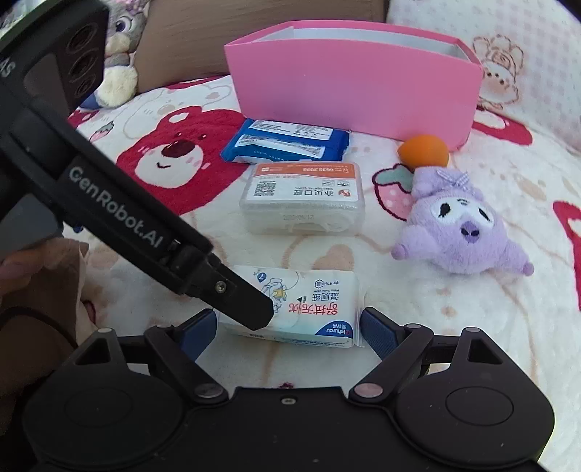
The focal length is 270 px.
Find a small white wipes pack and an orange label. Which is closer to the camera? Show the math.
Small white wipes pack: pixel (312, 309), depth ≈ 14.3 cm
Orange label: pixel (303, 171), depth ≈ 20.4 cm
Compare the depths: 14.3 < 20.4
Closer to the camera: small white wipes pack
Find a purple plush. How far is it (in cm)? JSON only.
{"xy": [461, 232], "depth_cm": 14.5}
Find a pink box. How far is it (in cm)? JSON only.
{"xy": [348, 94], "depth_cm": 24.7}
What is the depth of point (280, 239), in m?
0.202
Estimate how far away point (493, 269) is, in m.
0.155
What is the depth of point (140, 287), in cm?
18.4
